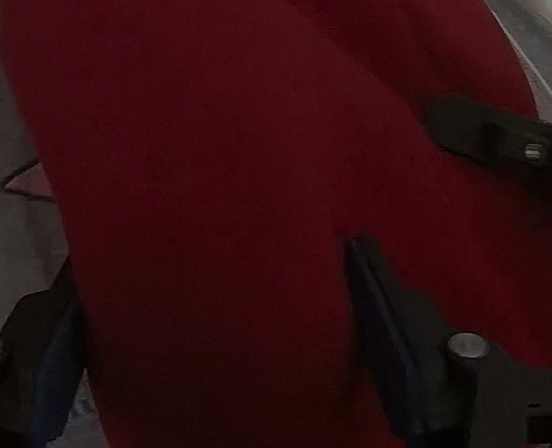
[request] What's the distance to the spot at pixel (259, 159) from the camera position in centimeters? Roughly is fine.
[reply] 10 cm
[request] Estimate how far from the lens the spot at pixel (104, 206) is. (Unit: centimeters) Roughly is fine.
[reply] 9 cm
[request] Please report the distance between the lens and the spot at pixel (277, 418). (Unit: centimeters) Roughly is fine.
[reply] 9 cm
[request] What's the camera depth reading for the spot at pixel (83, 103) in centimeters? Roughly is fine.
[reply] 9 cm
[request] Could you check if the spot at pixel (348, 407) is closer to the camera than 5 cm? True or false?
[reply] false
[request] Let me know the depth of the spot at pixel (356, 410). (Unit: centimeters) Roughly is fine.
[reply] 10 cm
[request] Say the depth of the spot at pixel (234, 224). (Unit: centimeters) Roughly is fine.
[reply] 9 cm
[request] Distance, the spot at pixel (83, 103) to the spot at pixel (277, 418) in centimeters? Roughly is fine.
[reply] 7 cm
